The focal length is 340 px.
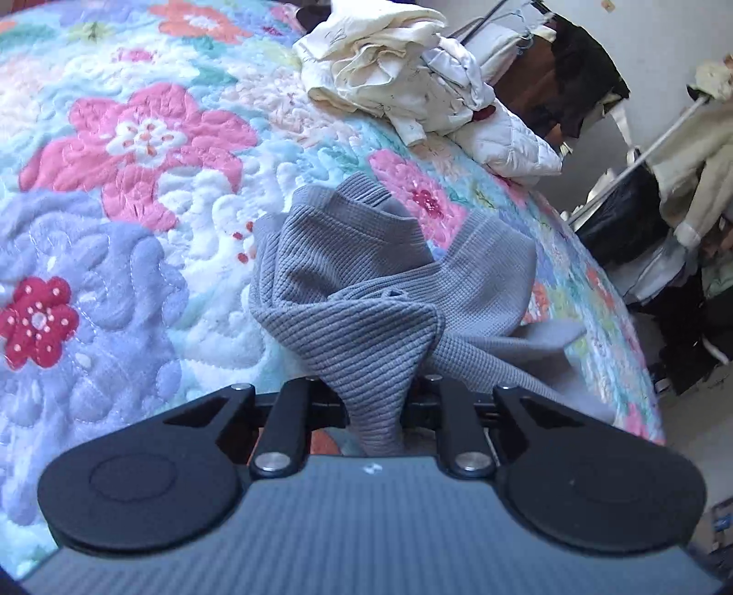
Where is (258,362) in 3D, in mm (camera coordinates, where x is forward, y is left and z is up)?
(158, 55, -39)

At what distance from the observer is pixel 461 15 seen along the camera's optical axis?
1.02 m

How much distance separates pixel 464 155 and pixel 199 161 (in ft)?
1.64

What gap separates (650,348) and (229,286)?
2110 millimetres

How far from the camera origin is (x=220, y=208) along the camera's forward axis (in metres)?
0.19

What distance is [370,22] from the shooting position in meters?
0.38

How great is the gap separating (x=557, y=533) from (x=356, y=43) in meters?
0.52

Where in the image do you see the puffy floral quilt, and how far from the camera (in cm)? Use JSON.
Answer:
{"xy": [138, 192], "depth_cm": 16.3}

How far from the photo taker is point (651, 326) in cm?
135.9

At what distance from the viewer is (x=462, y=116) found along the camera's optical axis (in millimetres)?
573

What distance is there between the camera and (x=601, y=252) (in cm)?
114.8

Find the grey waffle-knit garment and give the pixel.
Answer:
(367, 293)

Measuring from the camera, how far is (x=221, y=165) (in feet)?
0.69

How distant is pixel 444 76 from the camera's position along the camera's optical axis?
1.846 feet

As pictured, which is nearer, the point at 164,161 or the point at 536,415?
the point at 536,415

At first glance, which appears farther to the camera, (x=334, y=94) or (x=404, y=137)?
(x=404, y=137)

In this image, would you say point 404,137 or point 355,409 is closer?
point 355,409

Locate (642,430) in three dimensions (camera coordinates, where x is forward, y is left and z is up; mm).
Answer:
(445, -511, -279)

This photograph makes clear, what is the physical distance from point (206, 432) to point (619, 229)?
4.743ft
